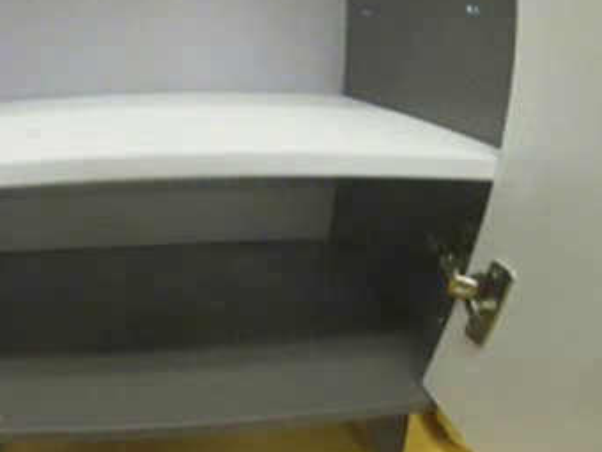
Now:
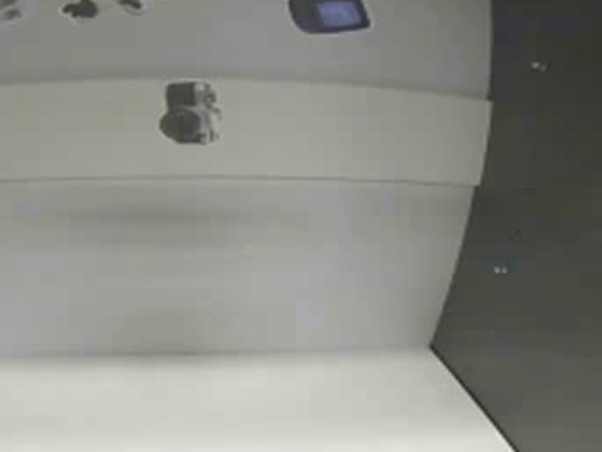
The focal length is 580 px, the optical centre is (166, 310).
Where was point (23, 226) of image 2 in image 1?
[31, 10]
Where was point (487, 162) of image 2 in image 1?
out of view
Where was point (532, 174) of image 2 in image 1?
out of view
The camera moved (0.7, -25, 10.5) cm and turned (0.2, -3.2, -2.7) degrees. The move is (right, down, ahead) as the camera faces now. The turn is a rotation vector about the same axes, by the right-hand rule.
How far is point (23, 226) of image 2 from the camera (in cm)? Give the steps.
In image 1: (31, 10)
Lens distortion: too large to triangulate
Depth by eye ≈ 34.4 cm
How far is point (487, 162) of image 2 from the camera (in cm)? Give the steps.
In image 1: out of view, so can't triangulate
Depth by eye ≈ 31.2 cm
